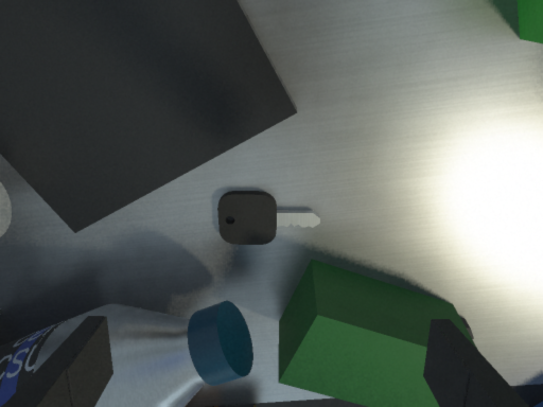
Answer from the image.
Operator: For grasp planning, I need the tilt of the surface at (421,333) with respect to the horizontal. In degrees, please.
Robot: 90°
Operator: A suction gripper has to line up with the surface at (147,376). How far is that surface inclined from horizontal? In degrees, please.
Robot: 41°
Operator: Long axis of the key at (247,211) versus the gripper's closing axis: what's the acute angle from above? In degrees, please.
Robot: 0°
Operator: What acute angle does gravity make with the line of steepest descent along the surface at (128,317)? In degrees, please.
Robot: 16°
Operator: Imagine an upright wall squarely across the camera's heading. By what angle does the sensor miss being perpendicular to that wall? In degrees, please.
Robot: 28°
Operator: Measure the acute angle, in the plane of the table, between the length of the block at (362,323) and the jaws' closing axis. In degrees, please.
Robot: 20°
